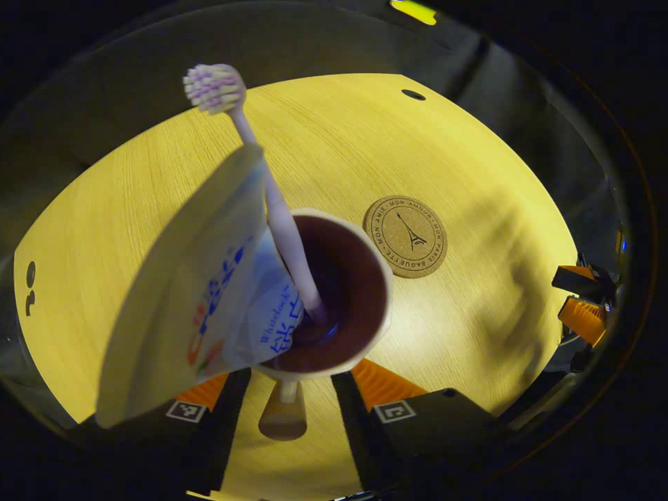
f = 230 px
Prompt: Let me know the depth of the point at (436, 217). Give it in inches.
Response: 9.0

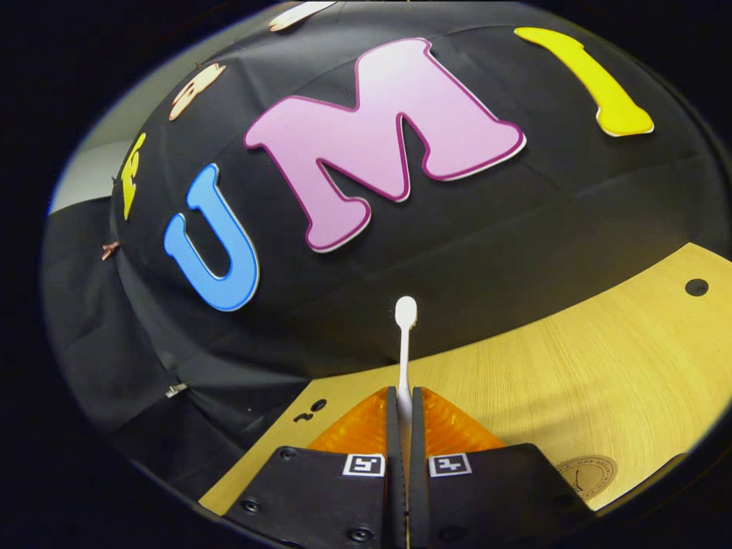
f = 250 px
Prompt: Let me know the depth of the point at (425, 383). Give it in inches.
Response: 15.9

